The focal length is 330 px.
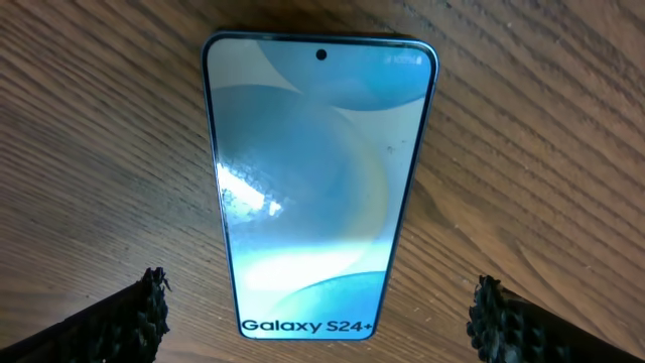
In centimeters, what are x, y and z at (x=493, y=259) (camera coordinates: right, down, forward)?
(8.6, 3.9, 16.5)

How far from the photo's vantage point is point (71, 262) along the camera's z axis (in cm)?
15.5

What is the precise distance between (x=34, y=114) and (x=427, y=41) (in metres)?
0.141

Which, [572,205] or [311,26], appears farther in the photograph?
[572,205]

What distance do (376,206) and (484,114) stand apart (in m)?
0.054

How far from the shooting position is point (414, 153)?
123 millimetres

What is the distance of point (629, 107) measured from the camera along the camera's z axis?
0.407 ft

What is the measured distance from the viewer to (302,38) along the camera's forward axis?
100mm

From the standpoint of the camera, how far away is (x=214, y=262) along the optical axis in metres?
0.158

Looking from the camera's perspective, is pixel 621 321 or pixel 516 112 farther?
pixel 621 321

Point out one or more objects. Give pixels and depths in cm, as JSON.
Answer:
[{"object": "phone", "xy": [317, 192], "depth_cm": 12.9}]

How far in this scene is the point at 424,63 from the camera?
0.104m

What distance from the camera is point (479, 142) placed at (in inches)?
5.10

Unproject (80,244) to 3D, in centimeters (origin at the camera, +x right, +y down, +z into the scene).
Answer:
(-11.2, 2.9, 14.9)

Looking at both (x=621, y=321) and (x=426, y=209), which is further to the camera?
(x=621, y=321)

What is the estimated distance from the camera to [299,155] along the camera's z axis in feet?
0.395

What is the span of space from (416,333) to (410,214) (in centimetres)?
9.2
